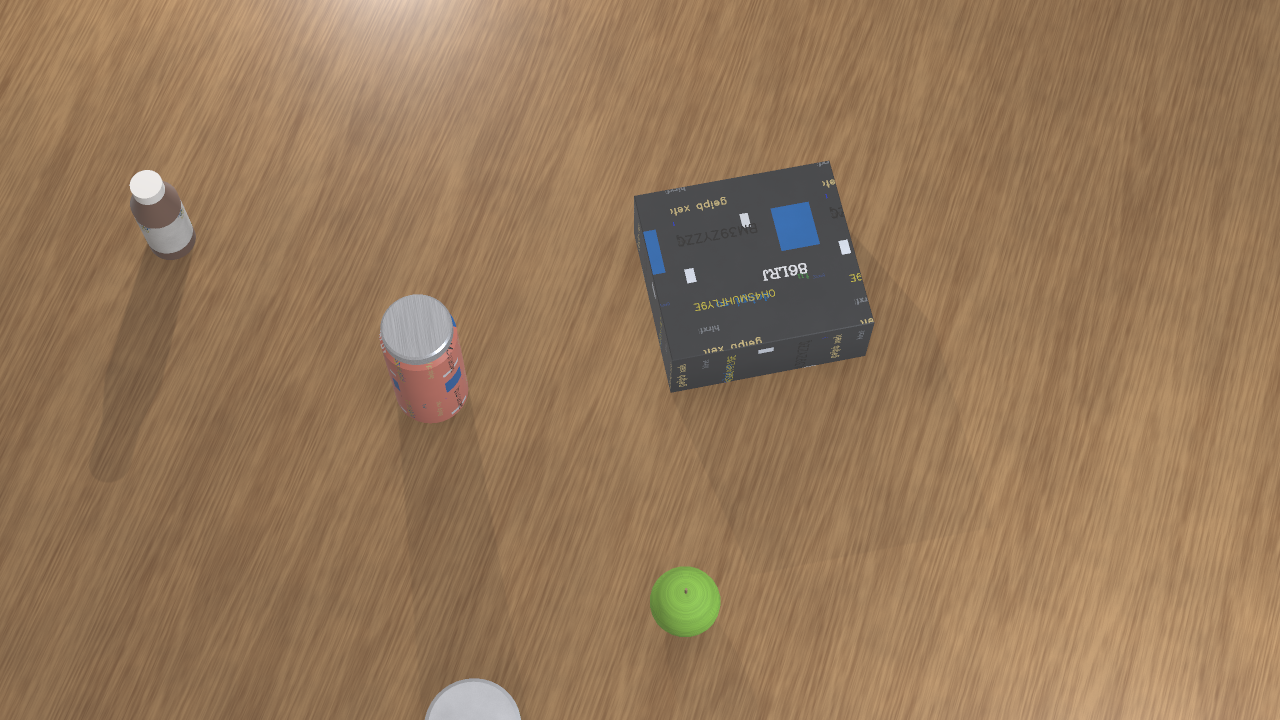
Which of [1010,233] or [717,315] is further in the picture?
[1010,233]

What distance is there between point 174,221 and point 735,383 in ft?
1.82

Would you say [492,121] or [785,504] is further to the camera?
[492,121]

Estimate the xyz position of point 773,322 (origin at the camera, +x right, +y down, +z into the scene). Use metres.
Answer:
(0.123, -0.035, 1.796)

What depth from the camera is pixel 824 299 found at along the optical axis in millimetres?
1805

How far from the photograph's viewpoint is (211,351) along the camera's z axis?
6.131ft

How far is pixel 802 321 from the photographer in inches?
70.73

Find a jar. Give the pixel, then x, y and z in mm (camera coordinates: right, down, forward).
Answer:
(424, 358), at (-189, -1, 1702)

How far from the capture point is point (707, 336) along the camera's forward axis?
5.873 ft

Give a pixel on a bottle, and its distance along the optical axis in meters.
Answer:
[161,216], 1.831 meters

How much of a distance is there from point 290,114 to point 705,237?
0.46 m

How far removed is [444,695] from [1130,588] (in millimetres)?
631

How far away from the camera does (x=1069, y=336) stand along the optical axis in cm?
187.8

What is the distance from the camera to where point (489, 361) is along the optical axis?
6.121 feet

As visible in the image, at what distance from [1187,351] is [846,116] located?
0.41 metres

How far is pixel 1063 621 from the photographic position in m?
1.77

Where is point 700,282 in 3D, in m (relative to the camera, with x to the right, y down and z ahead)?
(0.056, -0.072, 1.812)

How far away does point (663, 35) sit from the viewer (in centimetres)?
201.0
